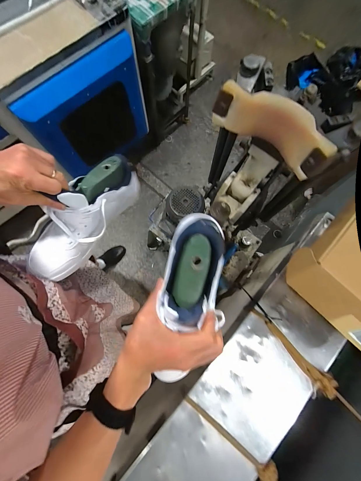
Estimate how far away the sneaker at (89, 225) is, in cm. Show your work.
Opposite edges: (126, 159), (33, 274)
Actual span across the line of sight ≈ 27.8 cm
Span in pixels = √((126 - 33)² + (274 - 159)²) = 148 px
Focal length ≈ 210 px
Distance from the camera = focal length × actual span / span in pixels = 210 × 27.8 / 148 = 39.4 cm
